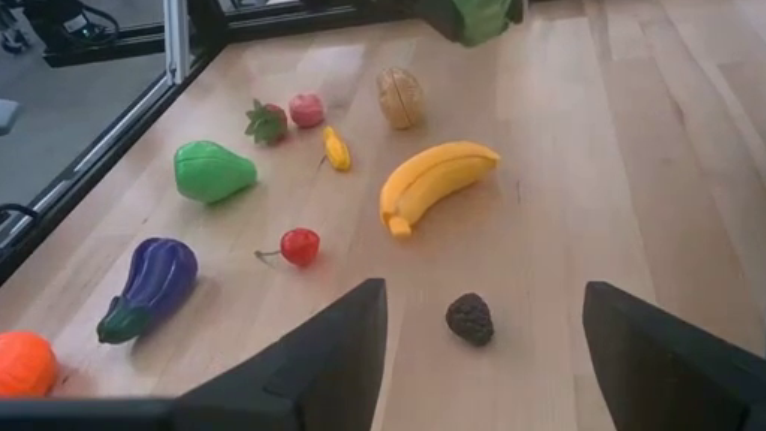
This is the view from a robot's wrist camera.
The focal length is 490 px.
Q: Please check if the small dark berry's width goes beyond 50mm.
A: No
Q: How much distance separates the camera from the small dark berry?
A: 258mm or so.
